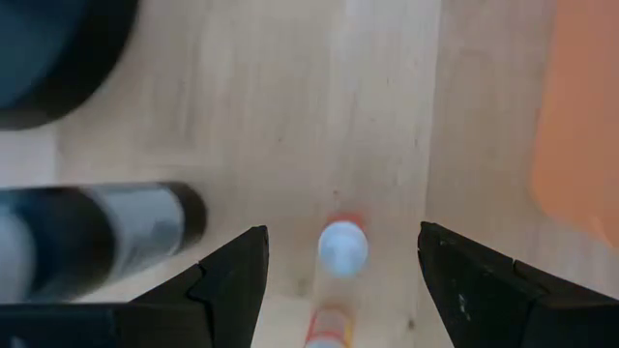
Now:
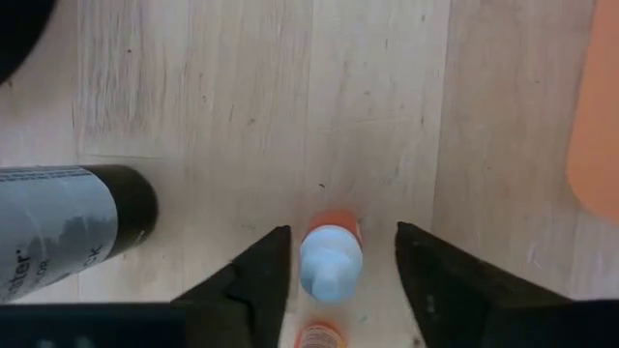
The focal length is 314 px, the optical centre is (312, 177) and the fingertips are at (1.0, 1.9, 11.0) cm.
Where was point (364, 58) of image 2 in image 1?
[369, 92]
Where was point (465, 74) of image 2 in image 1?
[449, 107]
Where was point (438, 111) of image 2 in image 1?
[428, 136]
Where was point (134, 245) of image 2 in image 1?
[194, 242]
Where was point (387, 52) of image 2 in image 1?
[388, 87]
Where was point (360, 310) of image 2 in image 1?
[365, 295]
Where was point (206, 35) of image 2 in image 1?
[245, 72]
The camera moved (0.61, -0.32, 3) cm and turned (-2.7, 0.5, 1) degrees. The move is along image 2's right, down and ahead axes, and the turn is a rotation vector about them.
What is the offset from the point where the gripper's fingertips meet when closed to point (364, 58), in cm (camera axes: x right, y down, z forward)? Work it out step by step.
In image 1: (369, 92)
Lens distortion: small
Without the rotation = (369, 92) rotated by (2.7, -0.5, -1) degrees = (365, 75)
Shift in y = 75 − 58 = 17 px
Pixels from centre = 75 − 177 = -102 px
Depth = (focal length × move down − pixels from centre × move ahead) / shift = (314 × (-0.32) − (-102) × 3) / 17 = (-100.48 − (-306)) / 17 = 205.52 / 17 = 12.1 cm
Right of the camera = (x − centre x) × depth / focal length = (364 − 312) × 12.1 / 314 = 2.0 cm
Down from the camera = (y − centre y) × depth / focal length = (58 − 177) × 12.1 / 314 = -4.6 cm
From the fingertips = (right, down, depth) − fingertips = (2.0, -4.6, 12.1) − (1.0, 1.9, 11.0) = (1.0, -6.5, 1.1) cm
Would the fingertips close on that exact spot? no
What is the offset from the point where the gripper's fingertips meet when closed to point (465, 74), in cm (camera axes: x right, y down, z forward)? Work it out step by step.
In image 1: (449, 107)
Lens distortion: small
Without the rotation = (449, 107) rotated by (2.7, -0.5, -1) degrees = (446, 89)
Shift in x = 446 − 465 = -19 px
Pixels from centre = 446 − 312 = 134 px
Depth = (focal length × move right − pixels from centre × move ahead) / shift = (314 × 0.61 − 134 × 3) / (-19) = (191.54 − 402) / (-19) = -210.46 / (-19) = 11.1 cm
Right of the camera = (x − centre x) × depth / focal length = (465 − 312) × 11.1 / 314 = 5.4 cm
Down from the camera = (y − centre y) × depth / focal length = (74 − 177) × 11.1 / 314 = -3.6 cm
From the fingertips = (right, down, depth) − fingertips = (5.4, -3.6, 11.1) − (1.0, 1.9, 11.0) = (4.4, -5.5, 0.1) cm
Would the fingertips close on that exact spot? no
